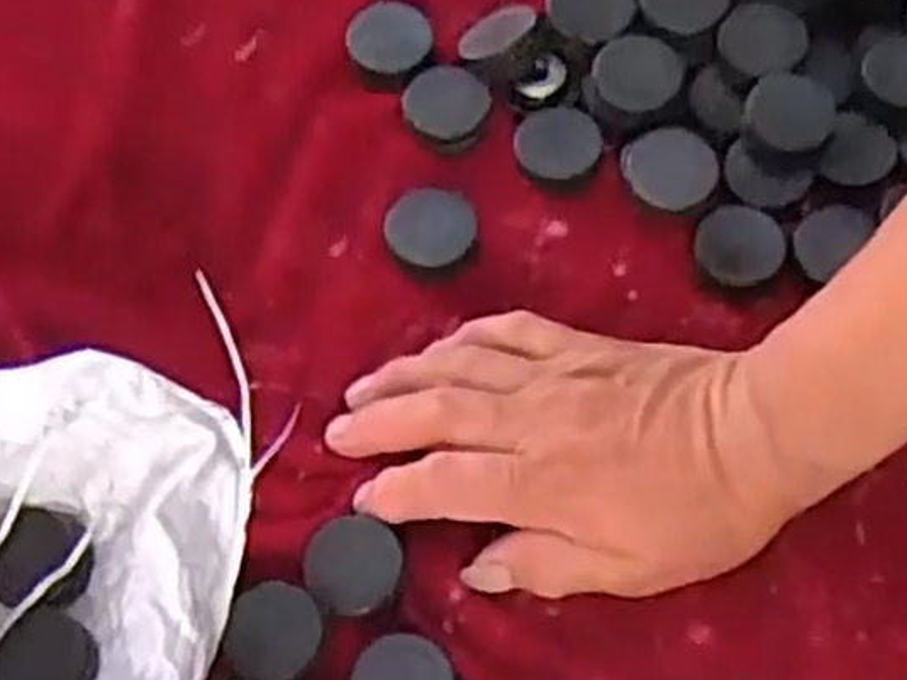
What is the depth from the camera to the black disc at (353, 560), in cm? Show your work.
Opposite edges: (352, 513), (352, 620)
Real size parallel to the image plane ≈ 3.5 cm
Size in the image = 620 - 513 = 107 px
Focal length ≈ 1230 px
Distance from the camera = focal length × real size / size in the image = 1230 × 3.5 / 107 = 40.2 cm
